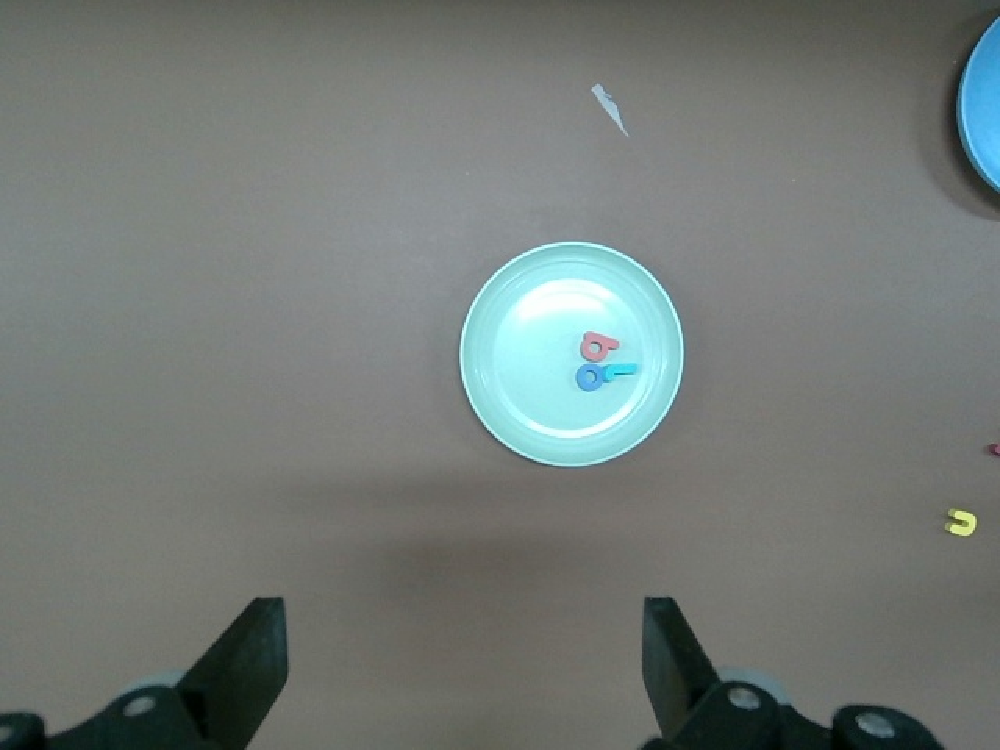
Edge to edge, the green plate spans 7.8 inches.
From the viewpoint of this photo, the green plate is 21.8 inches away.
